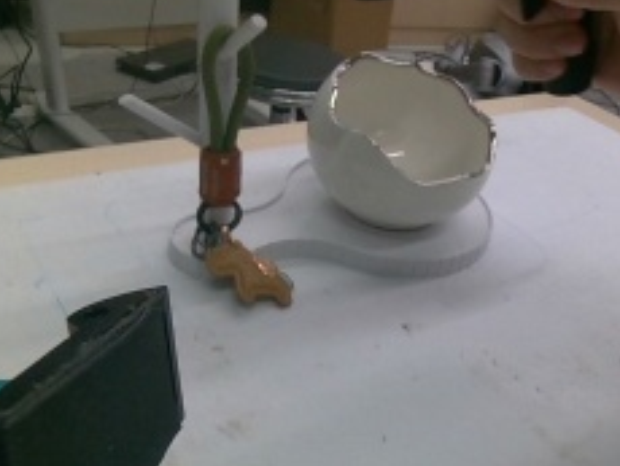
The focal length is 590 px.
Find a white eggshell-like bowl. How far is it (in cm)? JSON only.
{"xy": [400, 133], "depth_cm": 46.4}
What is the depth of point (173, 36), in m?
2.15
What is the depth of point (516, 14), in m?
0.25
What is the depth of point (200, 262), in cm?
36.8
